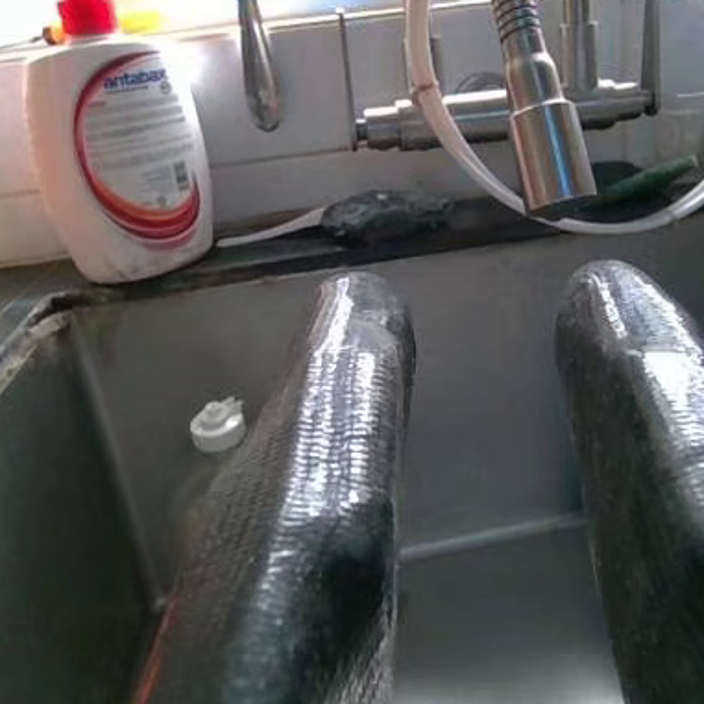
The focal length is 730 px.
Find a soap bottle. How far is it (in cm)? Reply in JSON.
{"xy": [119, 150], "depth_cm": 38.6}
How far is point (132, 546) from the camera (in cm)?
43.0
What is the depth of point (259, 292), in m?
0.409
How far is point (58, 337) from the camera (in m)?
0.381
